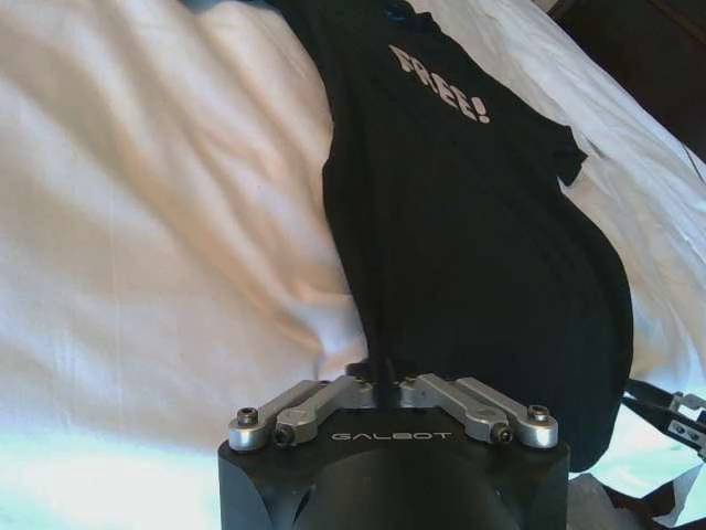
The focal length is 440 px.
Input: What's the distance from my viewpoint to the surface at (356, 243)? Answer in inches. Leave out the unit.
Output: 10.0
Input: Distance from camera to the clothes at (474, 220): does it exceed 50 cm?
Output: No
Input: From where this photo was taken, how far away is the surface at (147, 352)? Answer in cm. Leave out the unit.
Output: 15.4
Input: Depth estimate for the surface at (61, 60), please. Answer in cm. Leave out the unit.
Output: 21.3
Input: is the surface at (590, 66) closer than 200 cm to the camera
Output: Yes
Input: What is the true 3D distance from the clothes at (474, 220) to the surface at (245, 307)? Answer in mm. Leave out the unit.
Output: 213
